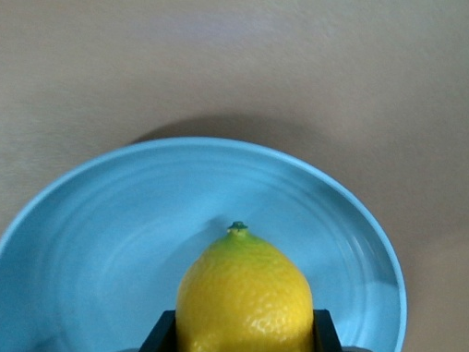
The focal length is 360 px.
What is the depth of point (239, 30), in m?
0.160
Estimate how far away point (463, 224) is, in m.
0.199
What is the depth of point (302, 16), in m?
0.159
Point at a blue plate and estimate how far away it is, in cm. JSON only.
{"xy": [84, 248], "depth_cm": 18.2}
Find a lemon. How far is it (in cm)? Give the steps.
Position in the image: (245, 317)
Edge pixels: (175, 322), (313, 316)
Size in the image = sqrt((313 - 175)**2 + (322 - 316)**2) = 138 px
Physical size ~ 5.7 cm
Distance from the camera = focal length * physical size / size in the image = 360 * 5.7 / 138 = 14.9 cm
